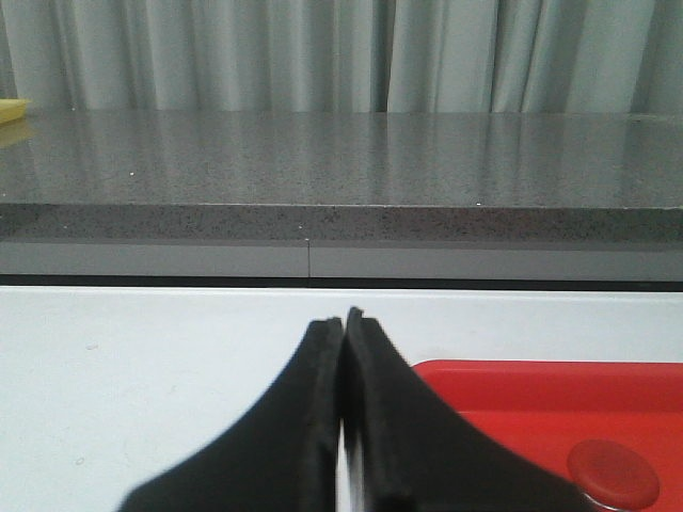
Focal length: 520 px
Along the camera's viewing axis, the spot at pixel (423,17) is 42.7 inches out.
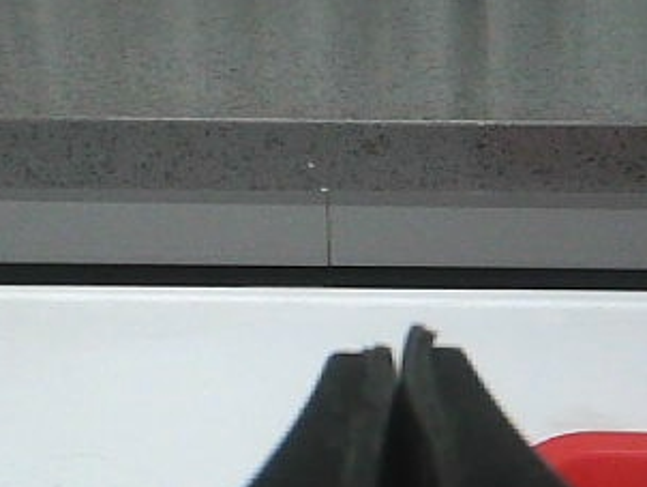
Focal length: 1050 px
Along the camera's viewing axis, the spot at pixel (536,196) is 21.4 inches out.
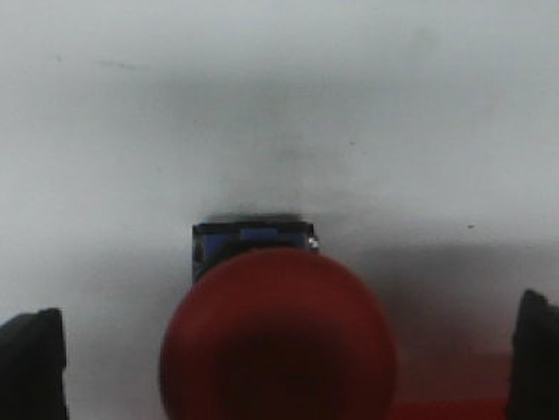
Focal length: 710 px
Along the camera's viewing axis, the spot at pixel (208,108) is 7.4 inches out.
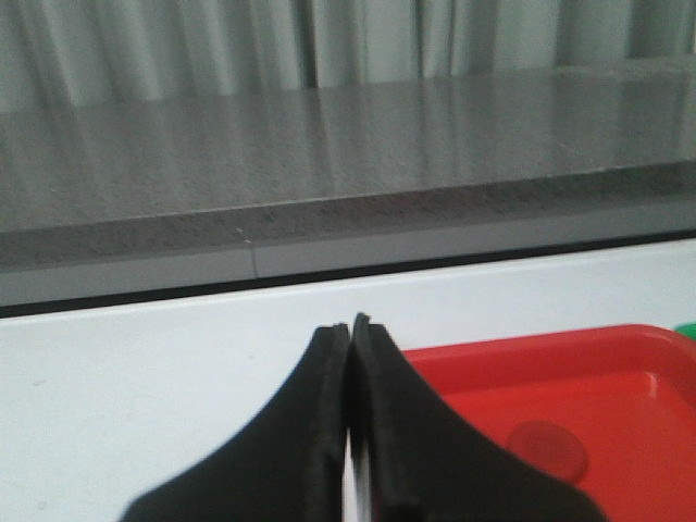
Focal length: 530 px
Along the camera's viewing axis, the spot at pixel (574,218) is 23.3 inches out.
